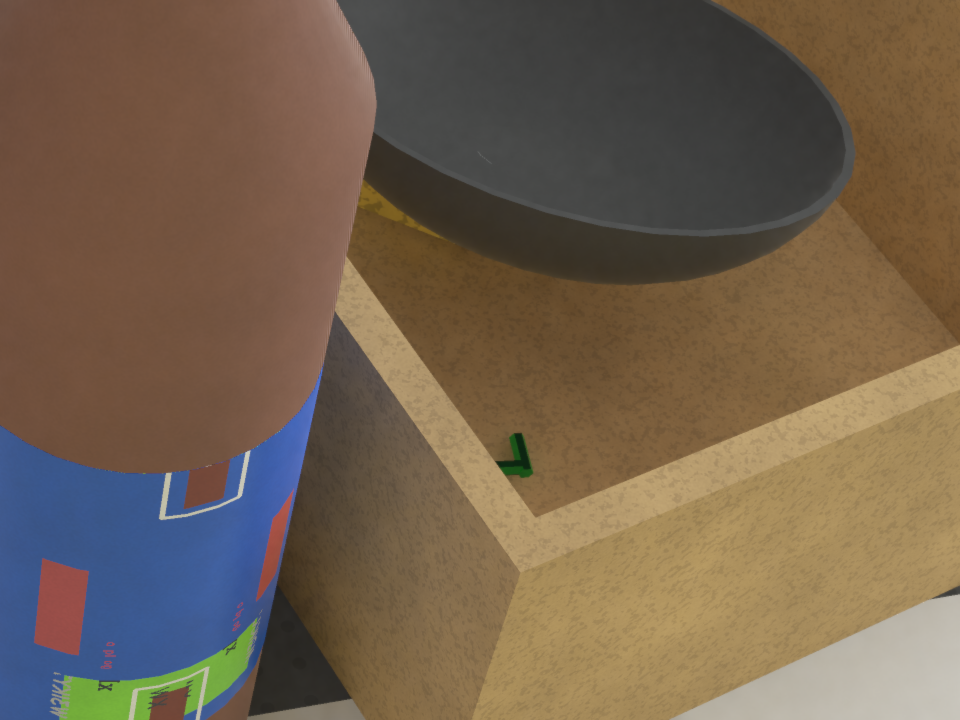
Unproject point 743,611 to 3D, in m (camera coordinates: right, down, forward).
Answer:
(0.072, 0.069, 0.730)

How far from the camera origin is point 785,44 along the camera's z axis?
90.0 cm

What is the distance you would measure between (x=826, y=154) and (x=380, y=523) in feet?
0.647

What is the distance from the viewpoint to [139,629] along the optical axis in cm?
63.5

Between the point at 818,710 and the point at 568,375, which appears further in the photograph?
the point at 568,375

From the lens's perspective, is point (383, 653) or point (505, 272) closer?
point (383, 653)

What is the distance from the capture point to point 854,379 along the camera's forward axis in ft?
2.796

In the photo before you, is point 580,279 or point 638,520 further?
point 580,279

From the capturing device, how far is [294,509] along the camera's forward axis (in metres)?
0.738

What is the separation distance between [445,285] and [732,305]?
3.70 inches

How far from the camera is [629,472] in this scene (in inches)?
31.94

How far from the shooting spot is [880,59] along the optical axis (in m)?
0.859

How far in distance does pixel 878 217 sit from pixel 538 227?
20.7cm

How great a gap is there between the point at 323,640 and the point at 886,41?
0.889ft

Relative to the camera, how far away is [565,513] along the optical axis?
64.7 cm

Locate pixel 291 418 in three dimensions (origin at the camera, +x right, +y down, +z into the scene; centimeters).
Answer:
(-4.3, 1.3, 60.5)

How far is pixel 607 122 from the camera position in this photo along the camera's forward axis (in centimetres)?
84.5

